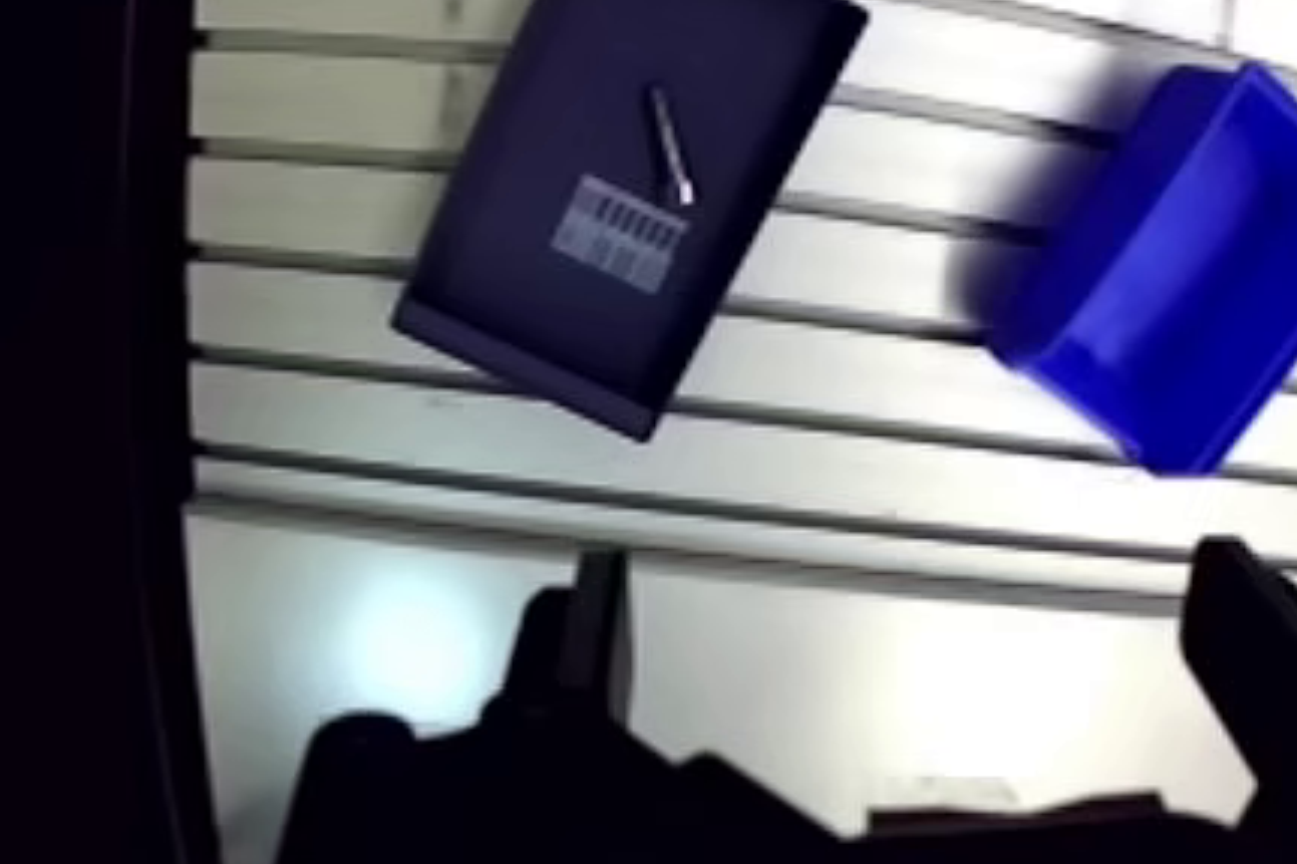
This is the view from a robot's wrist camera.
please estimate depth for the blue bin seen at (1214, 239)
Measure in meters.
0.508
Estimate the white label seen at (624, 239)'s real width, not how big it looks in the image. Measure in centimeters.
3.6
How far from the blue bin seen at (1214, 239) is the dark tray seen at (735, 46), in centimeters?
24.3
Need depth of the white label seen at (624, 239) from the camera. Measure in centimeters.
49.7
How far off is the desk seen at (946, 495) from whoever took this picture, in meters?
0.552
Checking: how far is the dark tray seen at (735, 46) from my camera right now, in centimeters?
46.9
